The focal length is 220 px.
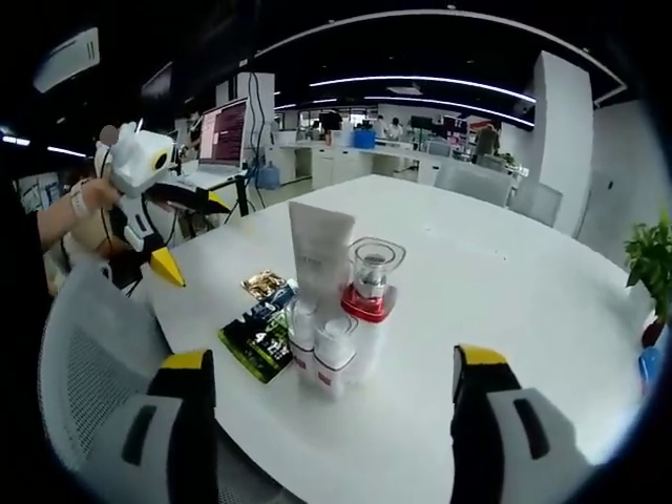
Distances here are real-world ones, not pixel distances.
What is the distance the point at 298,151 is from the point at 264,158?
0.603m

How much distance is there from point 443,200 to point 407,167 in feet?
13.959

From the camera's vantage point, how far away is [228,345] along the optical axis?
0.251 metres

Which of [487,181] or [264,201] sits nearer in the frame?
[487,181]

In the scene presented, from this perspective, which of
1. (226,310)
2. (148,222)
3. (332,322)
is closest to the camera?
(332,322)

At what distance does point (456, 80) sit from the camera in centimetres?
290.3

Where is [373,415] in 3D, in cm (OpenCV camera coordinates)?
(4.0, 16.9, 18.2)

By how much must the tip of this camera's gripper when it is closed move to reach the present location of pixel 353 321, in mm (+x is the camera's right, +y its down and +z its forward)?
(2, -6, 25)

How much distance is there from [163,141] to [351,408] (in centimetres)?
36.5

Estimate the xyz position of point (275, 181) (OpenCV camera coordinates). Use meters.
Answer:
(-0.915, -1.107, 3.241)

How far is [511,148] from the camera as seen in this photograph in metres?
3.360

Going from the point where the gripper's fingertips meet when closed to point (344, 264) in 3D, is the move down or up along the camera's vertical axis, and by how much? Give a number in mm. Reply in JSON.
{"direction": "up", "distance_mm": 47}

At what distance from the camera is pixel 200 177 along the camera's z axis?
1.958 ft

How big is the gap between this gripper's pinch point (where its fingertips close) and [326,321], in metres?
0.033

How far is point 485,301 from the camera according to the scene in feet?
1.046

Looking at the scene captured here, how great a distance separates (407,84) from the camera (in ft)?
12.684

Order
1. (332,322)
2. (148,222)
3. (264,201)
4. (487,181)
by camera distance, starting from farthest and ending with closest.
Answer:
(264,201)
(487,181)
(148,222)
(332,322)

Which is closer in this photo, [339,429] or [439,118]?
[339,429]

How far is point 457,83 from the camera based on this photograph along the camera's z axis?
119.50 inches

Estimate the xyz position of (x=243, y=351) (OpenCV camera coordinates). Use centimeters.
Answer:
(-11.7, 12.7, 24.7)

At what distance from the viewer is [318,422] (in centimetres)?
17.6

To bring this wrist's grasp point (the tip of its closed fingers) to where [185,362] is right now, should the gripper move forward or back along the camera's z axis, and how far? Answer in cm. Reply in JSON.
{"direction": "back", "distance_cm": 5.2}

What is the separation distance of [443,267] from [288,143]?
140.20 inches

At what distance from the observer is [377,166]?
2.929 metres

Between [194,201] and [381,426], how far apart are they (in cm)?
36.8

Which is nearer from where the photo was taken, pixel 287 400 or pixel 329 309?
pixel 329 309

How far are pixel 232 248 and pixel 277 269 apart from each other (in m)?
0.148
